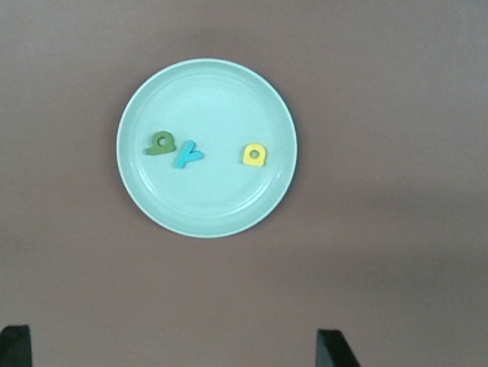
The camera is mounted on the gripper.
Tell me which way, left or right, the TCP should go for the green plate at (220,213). Right.
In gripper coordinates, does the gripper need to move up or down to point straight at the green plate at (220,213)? It's down in the gripper's frame.
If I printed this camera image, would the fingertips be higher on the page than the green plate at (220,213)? No.
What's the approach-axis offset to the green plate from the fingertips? That'd be 15.7 inches.
